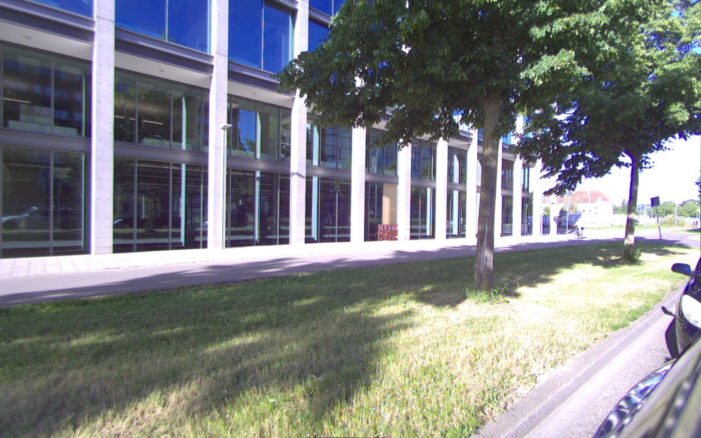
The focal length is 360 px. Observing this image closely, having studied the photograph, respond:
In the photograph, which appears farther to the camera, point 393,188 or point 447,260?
point 393,188

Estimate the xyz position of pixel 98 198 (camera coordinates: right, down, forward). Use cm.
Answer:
(-785, -51, 1149)

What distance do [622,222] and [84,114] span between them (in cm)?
6119

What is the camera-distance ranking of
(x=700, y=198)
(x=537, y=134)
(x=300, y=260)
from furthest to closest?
(x=700, y=198) → (x=537, y=134) → (x=300, y=260)

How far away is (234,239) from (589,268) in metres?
15.0

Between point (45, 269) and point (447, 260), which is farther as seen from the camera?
point (447, 260)

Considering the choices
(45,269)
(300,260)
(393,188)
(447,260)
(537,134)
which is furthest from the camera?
(393,188)

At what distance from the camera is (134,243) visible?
50.9 ft

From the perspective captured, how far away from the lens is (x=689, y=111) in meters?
10.7

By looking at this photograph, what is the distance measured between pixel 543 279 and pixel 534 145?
7438 millimetres

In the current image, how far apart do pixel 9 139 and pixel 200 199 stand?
243 inches

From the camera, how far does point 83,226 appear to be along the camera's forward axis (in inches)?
507

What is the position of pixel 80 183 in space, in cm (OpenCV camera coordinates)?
(-941, -109, 1285)

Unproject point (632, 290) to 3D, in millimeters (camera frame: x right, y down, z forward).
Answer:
(5535, 1409, 6996)

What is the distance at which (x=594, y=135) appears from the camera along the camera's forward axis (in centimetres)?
1268

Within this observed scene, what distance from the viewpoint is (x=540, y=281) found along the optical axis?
318 inches

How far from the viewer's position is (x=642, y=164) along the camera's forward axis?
42.2 ft

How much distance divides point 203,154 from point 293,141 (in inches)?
154

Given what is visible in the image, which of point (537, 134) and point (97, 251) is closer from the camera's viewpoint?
point (97, 251)

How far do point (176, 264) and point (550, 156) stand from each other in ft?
45.1

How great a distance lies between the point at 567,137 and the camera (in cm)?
1382

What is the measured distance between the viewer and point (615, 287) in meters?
7.38

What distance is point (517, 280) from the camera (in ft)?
27.1
